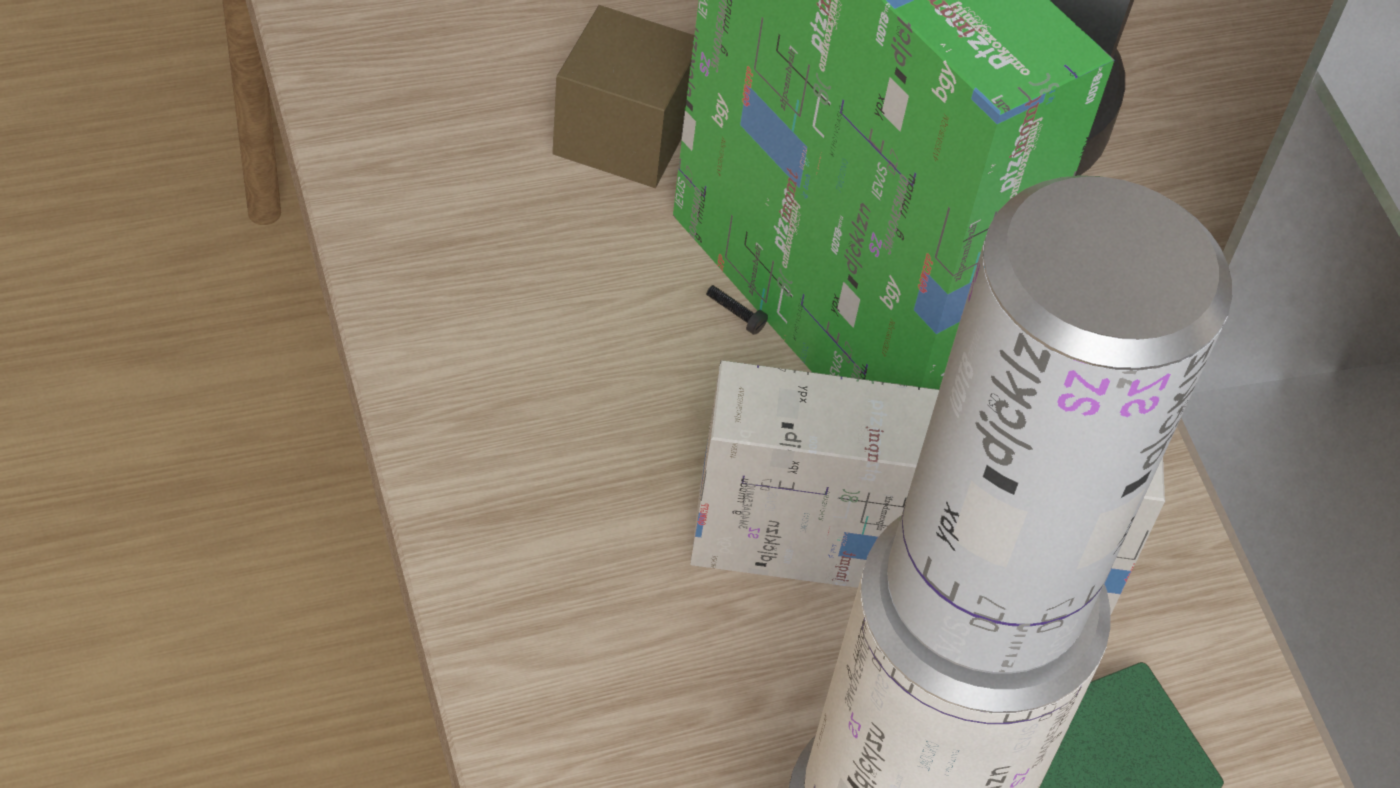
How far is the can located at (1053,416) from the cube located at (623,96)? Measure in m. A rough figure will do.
Approx. 0.55 m

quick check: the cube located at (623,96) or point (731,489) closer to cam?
Point (731,489)

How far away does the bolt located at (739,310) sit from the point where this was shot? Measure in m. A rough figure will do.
Approx. 0.95 m

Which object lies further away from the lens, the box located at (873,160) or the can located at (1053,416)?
The box

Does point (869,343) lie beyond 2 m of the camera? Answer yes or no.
No

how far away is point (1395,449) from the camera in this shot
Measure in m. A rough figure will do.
Approx. 0.94 m

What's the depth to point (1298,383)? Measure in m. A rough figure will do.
Approx. 0.95 m

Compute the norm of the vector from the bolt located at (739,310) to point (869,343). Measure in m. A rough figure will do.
Approx. 0.08 m

